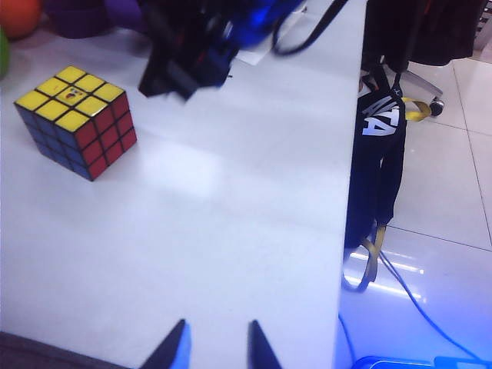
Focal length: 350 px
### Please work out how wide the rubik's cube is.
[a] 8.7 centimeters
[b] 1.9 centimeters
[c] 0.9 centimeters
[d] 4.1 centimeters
[a] 8.7 centimeters

